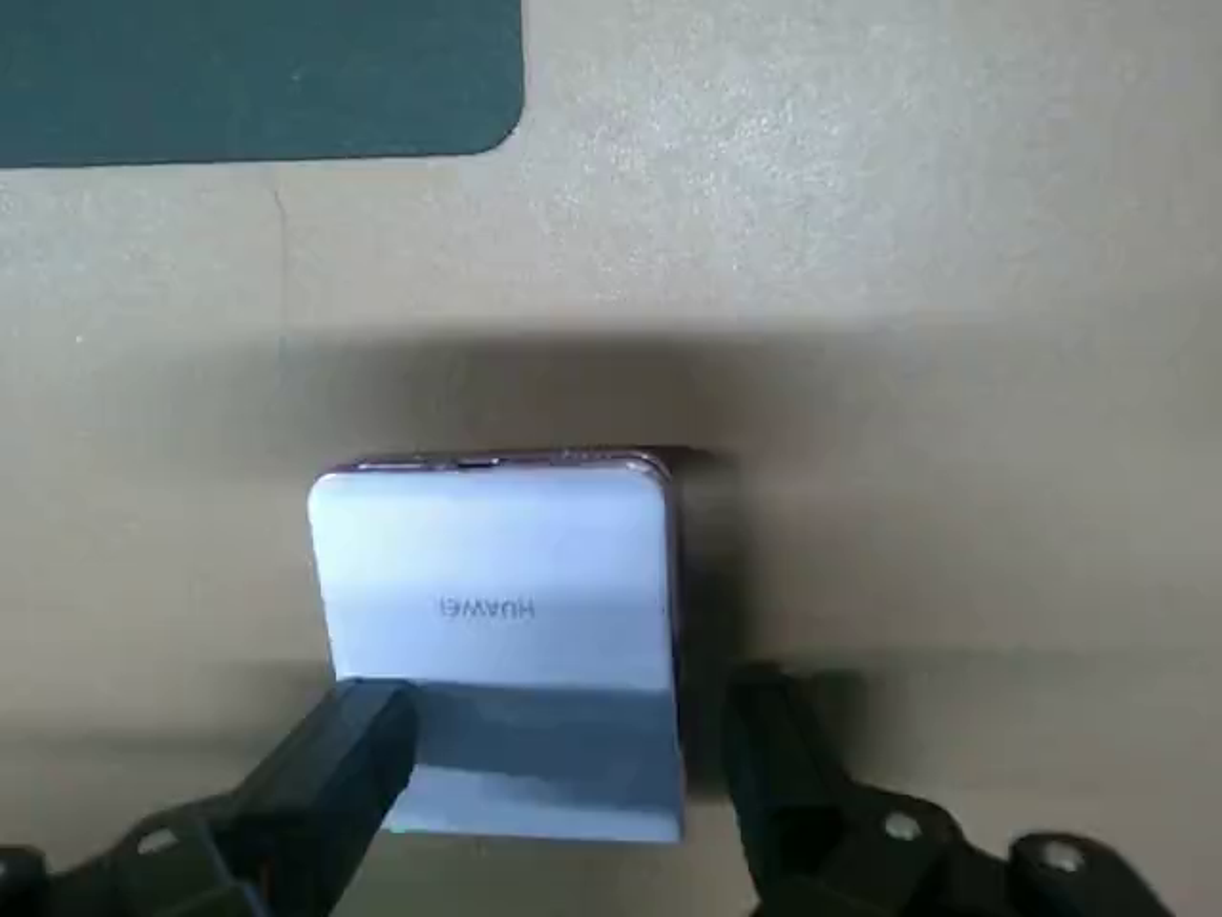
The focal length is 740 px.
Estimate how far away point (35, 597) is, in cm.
17.4
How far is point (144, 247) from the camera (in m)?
0.152
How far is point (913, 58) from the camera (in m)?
0.132
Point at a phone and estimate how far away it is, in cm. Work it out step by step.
Pixel: (495, 614)
Endpoints: (331, 655), (678, 645)
Size in pixels = √((678 - 331)² + (655 - 645)²) = 347 px
Actual size ≈ 7.0 cm
Depth = focal length × actual size / size in pixels = 740 × 7.0 / 347 = 14.9 cm
